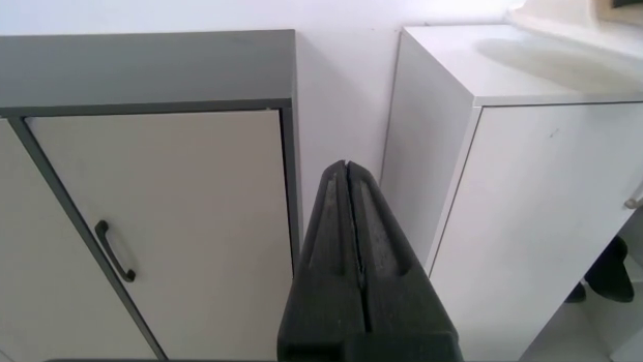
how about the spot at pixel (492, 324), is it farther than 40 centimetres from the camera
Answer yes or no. Yes.
